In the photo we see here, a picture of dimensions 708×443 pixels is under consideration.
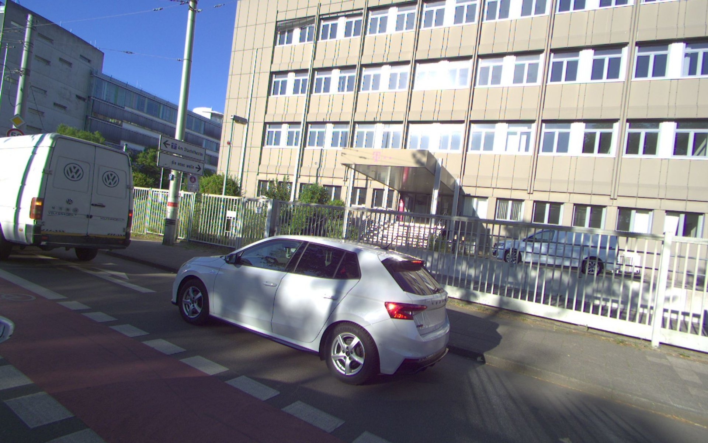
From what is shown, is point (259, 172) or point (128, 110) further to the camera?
point (128, 110)

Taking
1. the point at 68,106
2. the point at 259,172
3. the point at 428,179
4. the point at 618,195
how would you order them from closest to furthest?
the point at 428,179 < the point at 618,195 < the point at 259,172 < the point at 68,106

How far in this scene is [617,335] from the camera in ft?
23.1

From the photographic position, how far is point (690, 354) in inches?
247

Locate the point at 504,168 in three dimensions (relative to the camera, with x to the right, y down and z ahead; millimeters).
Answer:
(10383, -4214, 25388)

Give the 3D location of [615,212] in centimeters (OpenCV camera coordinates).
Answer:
(1611, -115, 2251)

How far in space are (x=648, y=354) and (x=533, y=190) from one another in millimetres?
20121

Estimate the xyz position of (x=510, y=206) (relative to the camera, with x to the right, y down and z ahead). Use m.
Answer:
(10.77, -1.68, 25.34)

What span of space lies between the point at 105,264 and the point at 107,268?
19.1 inches

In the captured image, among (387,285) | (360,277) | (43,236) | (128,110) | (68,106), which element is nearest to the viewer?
(387,285)

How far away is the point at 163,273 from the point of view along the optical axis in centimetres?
869

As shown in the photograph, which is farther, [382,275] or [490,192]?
[490,192]

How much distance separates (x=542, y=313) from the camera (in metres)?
7.69

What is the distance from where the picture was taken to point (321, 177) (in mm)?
31471

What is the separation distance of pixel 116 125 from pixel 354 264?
76.2 m

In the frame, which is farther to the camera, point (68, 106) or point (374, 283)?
point (68, 106)

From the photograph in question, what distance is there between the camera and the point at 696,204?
20920 millimetres

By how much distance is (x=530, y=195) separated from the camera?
2463cm

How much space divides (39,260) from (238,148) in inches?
1145

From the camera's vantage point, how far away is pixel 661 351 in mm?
6440

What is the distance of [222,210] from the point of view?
14.0 meters

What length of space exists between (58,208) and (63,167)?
0.79m

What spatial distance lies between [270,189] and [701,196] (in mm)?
27674
